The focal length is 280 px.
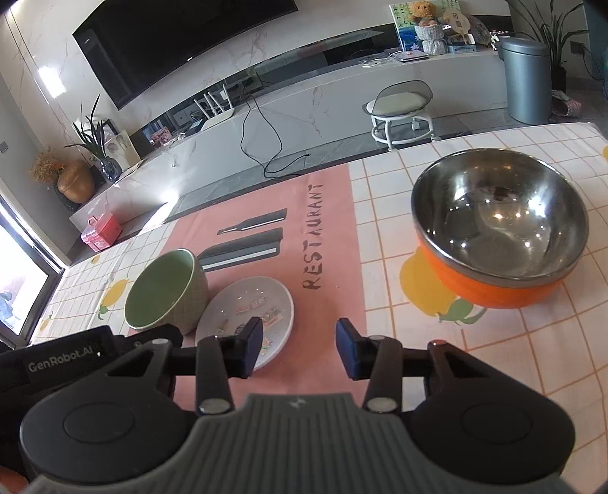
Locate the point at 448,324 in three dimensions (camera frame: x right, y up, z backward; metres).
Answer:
(0.104, -0.048, -0.175)

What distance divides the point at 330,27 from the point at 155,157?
3.865 ft

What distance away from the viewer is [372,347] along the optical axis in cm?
9.3

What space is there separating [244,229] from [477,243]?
261 millimetres

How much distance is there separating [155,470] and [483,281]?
147 millimetres

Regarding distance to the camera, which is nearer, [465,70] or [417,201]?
[417,201]

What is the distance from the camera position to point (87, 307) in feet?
1.289

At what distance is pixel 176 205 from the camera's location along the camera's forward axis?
1.512 meters

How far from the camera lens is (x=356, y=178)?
1.081ft

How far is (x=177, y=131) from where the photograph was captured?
4.987ft

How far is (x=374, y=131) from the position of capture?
109.7 centimetres

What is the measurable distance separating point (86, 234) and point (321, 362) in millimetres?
2039

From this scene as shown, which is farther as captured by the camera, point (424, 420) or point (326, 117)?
point (326, 117)

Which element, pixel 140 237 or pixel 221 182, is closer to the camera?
pixel 140 237

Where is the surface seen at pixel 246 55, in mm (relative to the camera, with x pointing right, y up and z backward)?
(-276, 1041, -1190)

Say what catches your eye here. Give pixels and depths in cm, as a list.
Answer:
- orange bowl (502, 228): 16.3 cm
- pink mat (331, 274): 24.7 cm

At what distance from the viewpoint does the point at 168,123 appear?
1487 mm

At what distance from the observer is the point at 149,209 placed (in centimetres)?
166.5
